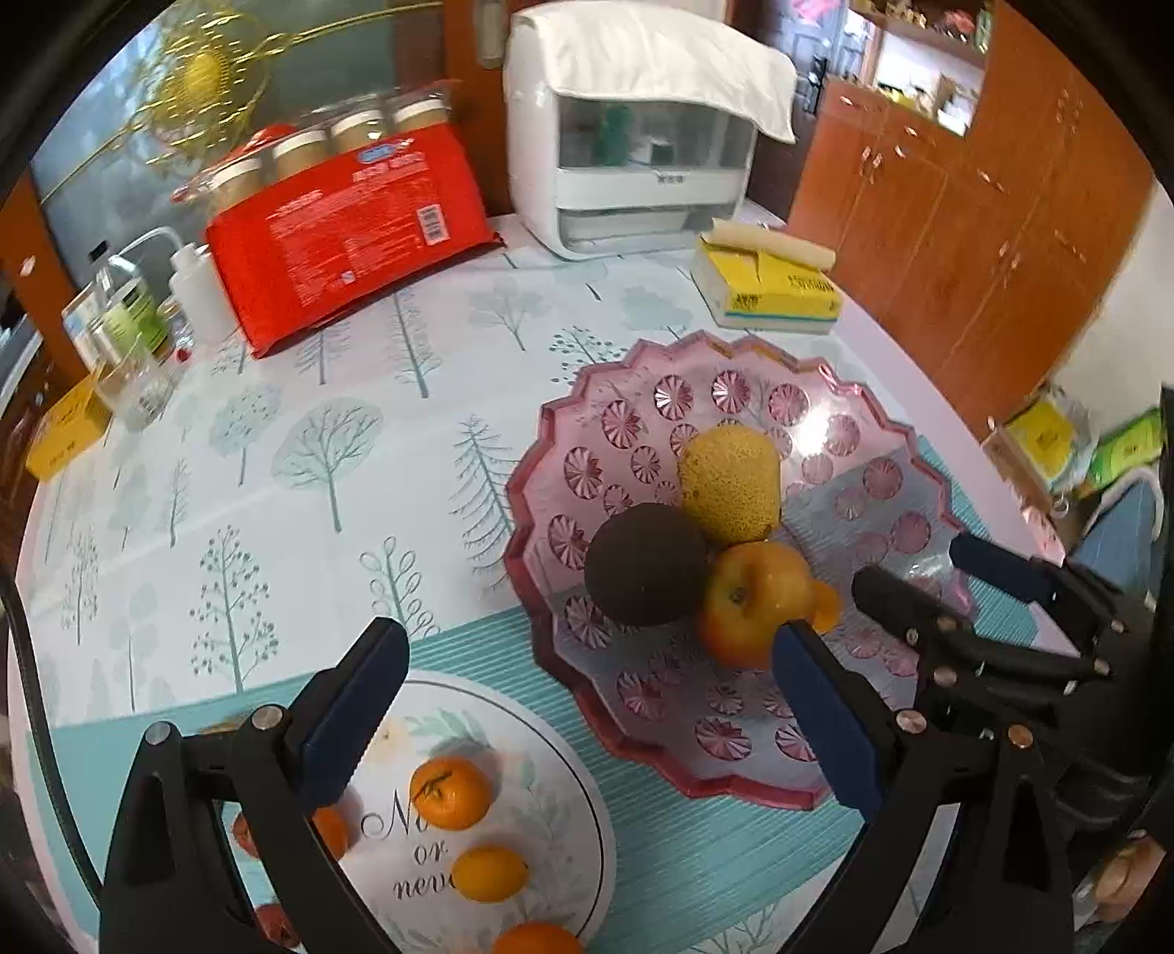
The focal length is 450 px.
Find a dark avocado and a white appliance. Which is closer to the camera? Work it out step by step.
Dark avocado: pixel (646, 566), depth ~ 19.0 cm
White appliance: pixel (632, 140), depth ~ 34.0 cm
Compare the depths: 19.0 < 34.0
Closer: dark avocado
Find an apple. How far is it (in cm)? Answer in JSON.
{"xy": [753, 602], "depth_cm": 19.2}
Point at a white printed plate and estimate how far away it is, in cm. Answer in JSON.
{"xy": [544, 823], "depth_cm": 18.8}
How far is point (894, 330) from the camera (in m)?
1.470
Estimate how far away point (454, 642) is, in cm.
23.8
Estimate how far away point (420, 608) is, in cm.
24.6
